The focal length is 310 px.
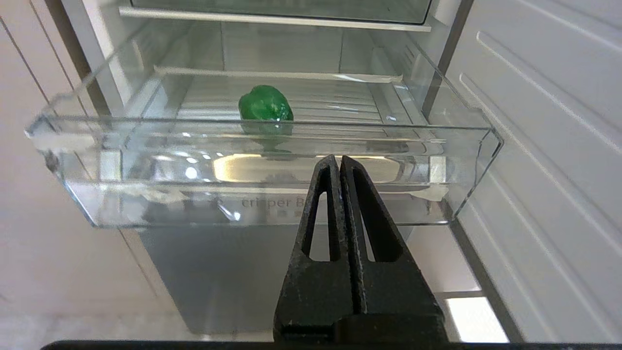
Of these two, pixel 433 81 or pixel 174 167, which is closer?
pixel 174 167

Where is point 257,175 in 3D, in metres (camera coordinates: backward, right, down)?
(-0.346, -0.061, 0.000)

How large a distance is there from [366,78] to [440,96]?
6.81 inches

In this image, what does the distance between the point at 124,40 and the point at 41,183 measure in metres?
0.395

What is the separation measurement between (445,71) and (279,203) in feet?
0.968

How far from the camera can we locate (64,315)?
102.9 cm

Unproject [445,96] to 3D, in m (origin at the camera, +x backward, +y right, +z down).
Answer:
(-0.424, 0.179, -0.106)

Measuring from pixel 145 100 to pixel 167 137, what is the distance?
10.89 inches

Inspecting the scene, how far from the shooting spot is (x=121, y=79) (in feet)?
1.638

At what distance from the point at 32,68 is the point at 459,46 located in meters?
0.637

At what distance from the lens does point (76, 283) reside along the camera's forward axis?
90.9 centimetres

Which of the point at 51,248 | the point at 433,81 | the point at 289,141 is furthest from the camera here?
the point at 51,248

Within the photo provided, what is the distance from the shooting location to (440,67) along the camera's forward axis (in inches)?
17.57

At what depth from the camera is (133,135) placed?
303 millimetres

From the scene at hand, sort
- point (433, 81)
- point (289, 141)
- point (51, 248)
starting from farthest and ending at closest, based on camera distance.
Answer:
point (51, 248) → point (433, 81) → point (289, 141)

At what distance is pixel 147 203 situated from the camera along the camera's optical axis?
1.185ft

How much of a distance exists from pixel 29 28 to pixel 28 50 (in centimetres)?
3.7

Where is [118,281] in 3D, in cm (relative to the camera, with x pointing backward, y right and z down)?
(-91.6, -56.8, 31.2)

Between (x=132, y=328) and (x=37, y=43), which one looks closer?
(x=37, y=43)

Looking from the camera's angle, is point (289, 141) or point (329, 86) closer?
point (289, 141)

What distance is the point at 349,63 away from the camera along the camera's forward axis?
567mm

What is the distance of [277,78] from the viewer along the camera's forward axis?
56.4 cm

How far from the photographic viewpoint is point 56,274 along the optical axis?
2.862 feet
